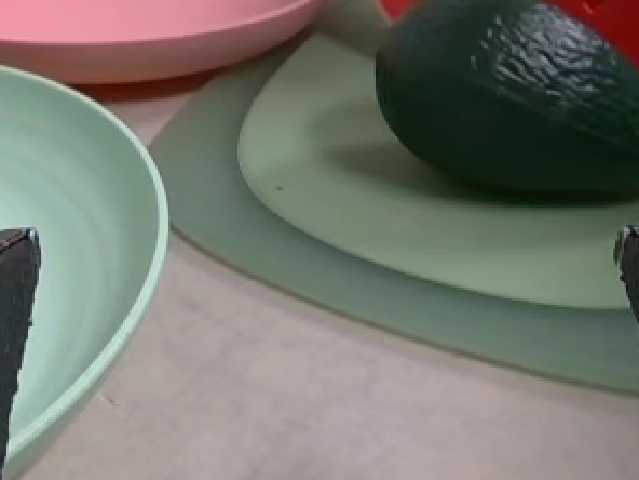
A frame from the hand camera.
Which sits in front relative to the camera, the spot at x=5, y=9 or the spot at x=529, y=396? the spot at x=529, y=396
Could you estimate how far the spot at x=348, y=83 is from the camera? about 30.2 cm
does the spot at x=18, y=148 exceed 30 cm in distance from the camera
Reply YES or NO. NO
